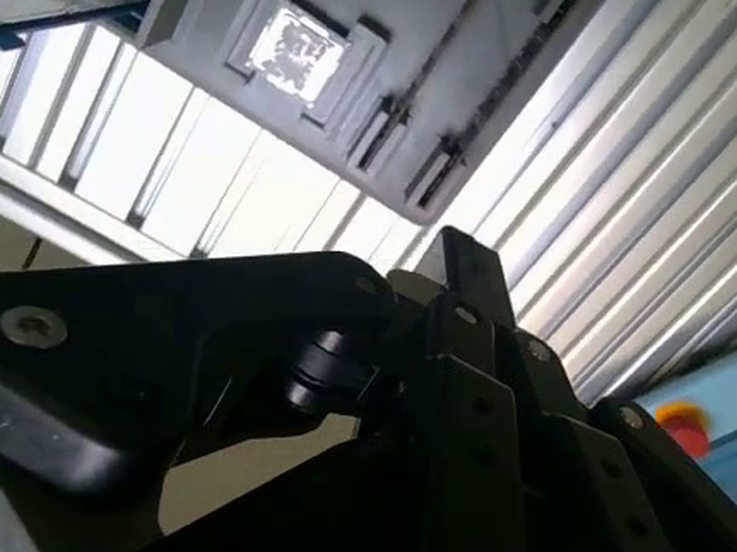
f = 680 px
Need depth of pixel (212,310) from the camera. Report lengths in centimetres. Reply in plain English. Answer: Pixel (212,310) has a depth from the camera of 9.2 centimetres.
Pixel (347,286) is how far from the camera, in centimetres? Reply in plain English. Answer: The range from the camera to pixel (347,286) is 11.0 centimetres.
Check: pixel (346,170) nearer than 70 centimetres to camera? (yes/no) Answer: yes
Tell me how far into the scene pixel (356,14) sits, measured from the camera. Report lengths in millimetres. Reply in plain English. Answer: From where the picture was taken, pixel (356,14) is about 324 millimetres away.
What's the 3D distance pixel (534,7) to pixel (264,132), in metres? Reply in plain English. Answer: Between pixel (534,7) and pixel (264,132), the distance is 0.150 metres.
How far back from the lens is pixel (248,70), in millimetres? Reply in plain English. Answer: Pixel (248,70) lies at roughly 334 millimetres from the camera.
